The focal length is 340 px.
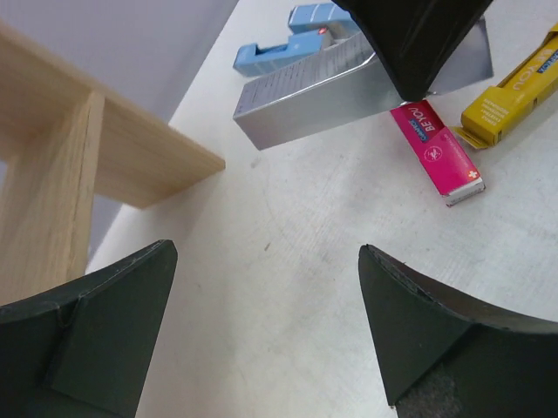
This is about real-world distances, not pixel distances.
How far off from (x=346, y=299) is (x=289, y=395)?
12.2cm

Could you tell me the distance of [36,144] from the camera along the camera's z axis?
16.08 inches

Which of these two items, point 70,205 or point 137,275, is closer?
point 137,275

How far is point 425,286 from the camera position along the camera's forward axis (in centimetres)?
9.6

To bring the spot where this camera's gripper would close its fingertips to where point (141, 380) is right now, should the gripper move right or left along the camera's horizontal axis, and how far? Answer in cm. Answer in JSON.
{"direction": "left", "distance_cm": 4.2}

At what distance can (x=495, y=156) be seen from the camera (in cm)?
32.4

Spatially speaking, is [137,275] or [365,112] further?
[365,112]

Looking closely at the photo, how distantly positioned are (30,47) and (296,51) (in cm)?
30.8

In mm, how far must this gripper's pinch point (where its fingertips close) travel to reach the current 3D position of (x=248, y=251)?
311

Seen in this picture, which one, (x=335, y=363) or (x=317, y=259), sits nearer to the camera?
(x=335, y=363)

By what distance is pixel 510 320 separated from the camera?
0.070 meters

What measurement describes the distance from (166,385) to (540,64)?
0.561 m

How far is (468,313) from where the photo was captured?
0.076m

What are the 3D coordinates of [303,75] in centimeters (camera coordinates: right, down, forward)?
(1.9, -9.8, 24.2)

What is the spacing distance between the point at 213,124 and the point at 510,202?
1.453ft

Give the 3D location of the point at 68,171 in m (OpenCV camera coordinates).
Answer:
(-0.204, -0.040, 0.332)

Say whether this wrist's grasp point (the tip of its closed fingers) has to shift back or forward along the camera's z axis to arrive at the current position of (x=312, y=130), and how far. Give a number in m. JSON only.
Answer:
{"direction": "forward", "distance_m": 0.113}

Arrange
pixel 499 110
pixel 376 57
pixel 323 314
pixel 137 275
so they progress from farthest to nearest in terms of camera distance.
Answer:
pixel 323 314 → pixel 499 110 → pixel 376 57 → pixel 137 275

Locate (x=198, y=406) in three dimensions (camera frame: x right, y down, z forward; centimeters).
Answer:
(-10.0, 24.4, 42.9)

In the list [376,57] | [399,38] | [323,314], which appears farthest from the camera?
[323,314]

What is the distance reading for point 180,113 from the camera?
64.4cm

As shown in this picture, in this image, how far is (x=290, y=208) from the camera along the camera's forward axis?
0.439 m

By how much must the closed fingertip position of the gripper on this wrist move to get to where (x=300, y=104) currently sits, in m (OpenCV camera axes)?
(0.021, -0.094, 0.094)

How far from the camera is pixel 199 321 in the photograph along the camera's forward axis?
1.539 ft

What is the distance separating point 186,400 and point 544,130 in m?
0.500

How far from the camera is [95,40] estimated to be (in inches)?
21.94

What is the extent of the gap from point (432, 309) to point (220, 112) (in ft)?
1.800
